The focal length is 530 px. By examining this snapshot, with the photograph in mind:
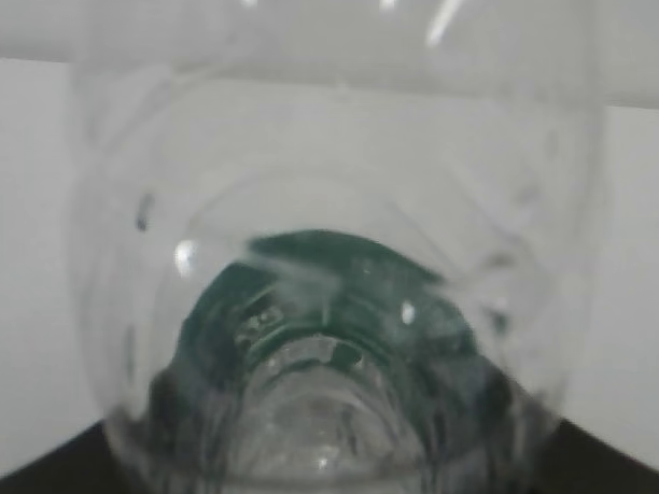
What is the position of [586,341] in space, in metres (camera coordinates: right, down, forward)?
(0.092, 0.034, 0.193)

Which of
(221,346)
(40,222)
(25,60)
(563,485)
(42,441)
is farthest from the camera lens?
(25,60)

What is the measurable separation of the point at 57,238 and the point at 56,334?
57 mm

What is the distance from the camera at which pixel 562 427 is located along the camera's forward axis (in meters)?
0.08

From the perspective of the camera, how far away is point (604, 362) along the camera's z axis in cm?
18.6

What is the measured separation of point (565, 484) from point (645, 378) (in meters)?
0.14

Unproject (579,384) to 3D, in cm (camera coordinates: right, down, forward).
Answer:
(8.3, 4.6, 17.9)

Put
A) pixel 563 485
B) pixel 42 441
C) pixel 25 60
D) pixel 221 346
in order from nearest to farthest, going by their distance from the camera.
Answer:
pixel 563 485
pixel 221 346
pixel 42 441
pixel 25 60

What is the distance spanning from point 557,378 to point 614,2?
0.24 m

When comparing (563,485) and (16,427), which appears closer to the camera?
(563,485)

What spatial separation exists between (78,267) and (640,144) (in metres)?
0.29

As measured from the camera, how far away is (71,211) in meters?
0.25

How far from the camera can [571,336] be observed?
195 millimetres

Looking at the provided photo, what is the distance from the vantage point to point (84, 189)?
10.36 inches

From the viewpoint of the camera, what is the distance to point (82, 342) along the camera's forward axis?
0.19 m

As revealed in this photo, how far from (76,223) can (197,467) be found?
0.617 feet

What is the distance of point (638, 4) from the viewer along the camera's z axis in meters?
0.30

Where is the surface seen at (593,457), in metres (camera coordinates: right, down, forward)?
(0.033, 0.026, 0.068)

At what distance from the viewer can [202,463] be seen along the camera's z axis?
0.299 ft

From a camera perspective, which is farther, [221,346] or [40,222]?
[40,222]

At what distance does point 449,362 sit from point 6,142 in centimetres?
29.1

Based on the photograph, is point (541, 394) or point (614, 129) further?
point (614, 129)

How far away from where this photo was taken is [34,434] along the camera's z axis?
6.53 inches
